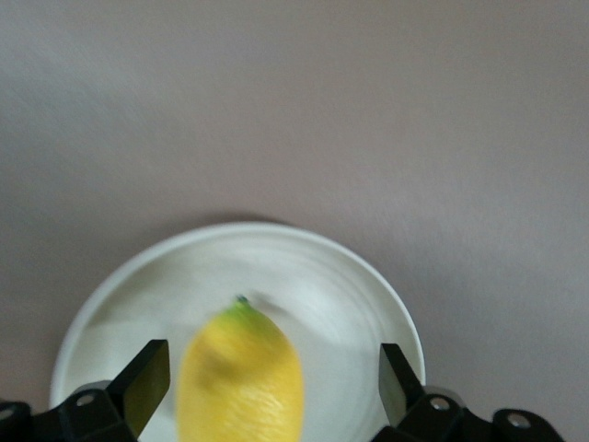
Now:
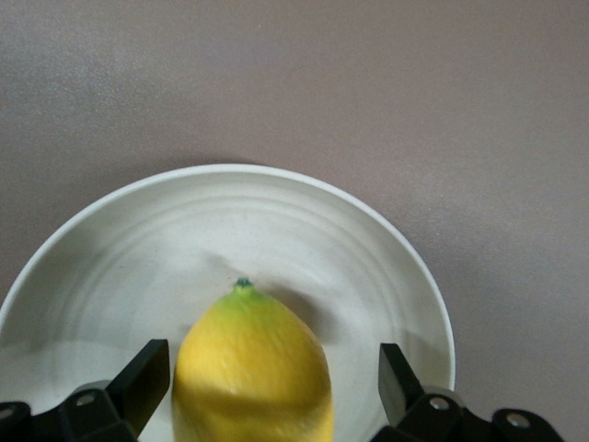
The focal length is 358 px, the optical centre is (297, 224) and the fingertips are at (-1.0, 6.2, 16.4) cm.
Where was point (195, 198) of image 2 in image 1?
[212, 248]
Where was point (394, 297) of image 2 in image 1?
[372, 315]
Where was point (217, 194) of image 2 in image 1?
[231, 245]
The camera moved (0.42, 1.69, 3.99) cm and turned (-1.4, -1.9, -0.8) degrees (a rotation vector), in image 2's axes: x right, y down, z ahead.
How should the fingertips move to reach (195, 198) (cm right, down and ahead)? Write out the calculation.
Same point in image 1: (212, 248)
Lens distortion: small
Corrected for the turn = (212, 248) rotated by (1.4, 1.9, 0.8) degrees = (224, 238)
Disparity in y = 238 - 198 = 40 px
Pixels from centre = 238 - 224 = 14 px
Depth = (focal length · move down - pixels from centre · move ahead) / disparity = (358 · 1.69 - 14 · 3.99) / 40 = (605.02 - 55.86) / 40 = 549.16 / 40 = 13.7 cm
Right of the camera = (x - centre x) · depth / focal length = (195 - 297) · 13.7 / 358 = -3.9 cm
Down from the camera = (y - centre y) · depth / focal length = (198 - 224) · 13.7 / 358 = -1.0 cm
Offset = (right, down, depth) - fingertips = (-3.9, -1.0, 13.7) - (-1.0, 6.2, 16.4) = (-2.9, -7.2, -2.7) cm
Is that point where the fingertips would close? no
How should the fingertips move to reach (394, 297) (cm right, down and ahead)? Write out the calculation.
Same point in image 1: (372, 315)
Lens distortion: small
Corrected for the turn = (372, 315) rotated by (1.4, 1.9, 0.8) degrees = (383, 308)
Disparity in x = 383 - 394 = -11 px
Pixels from centre = 383 - 297 = 86 px
Depth = (focal length · move right - pixels from centre · move ahead) / disparity = (358 · 0.42 - 86 · 3.99) / (-11) = (150.36 - 343.14) / (-11) = -192.78 / (-11) = 17.5 cm
Right of the camera = (x - centre x) · depth / focal length = (394 - 297) · 17.5 / 358 = 4.7 cm
Down from the camera = (y - centre y) · depth / focal length = (297 - 224) · 17.5 / 358 = 3.6 cm
Offset = (right, down, depth) - fingertips = (4.7, 3.6, 17.5) - (-1.0, 6.2, 16.4) = (5.7, -2.6, 1.1) cm
Is that point where the fingertips would close? no
